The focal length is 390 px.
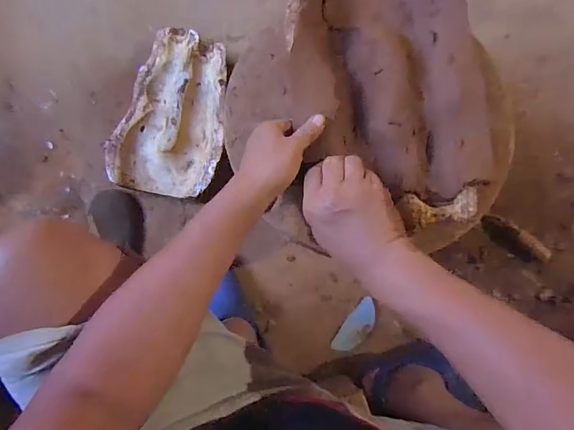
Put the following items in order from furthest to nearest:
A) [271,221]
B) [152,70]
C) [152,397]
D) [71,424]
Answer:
[152,70] → [271,221] → [152,397] → [71,424]

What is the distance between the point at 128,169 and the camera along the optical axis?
76.9 centimetres

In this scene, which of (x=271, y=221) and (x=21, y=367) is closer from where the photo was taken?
(x=21, y=367)

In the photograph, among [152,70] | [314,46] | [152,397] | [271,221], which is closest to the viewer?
[152,397]

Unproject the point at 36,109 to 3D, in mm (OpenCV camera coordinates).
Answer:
(-564, -239, 810)

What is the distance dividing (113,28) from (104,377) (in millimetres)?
800

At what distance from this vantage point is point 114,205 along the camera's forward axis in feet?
2.496

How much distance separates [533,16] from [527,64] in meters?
0.115

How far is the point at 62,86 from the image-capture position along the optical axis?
82.1cm

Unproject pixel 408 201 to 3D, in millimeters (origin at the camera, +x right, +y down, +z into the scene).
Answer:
(149, -19, 494)

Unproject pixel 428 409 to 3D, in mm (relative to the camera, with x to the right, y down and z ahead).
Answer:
(213, 295, 636)

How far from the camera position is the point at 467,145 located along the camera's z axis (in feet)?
1.601

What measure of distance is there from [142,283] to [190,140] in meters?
0.489

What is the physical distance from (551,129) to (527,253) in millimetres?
276

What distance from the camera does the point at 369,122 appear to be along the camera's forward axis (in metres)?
0.503

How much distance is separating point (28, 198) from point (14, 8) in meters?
0.459

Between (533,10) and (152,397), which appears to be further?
(533,10)

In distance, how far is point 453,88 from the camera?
49.3cm

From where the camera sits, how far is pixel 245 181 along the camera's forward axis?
0.397m

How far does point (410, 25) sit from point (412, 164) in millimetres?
196

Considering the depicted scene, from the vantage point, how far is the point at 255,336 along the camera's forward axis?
0.695m

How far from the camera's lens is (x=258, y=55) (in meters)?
0.542

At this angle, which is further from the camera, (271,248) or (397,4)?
(271,248)
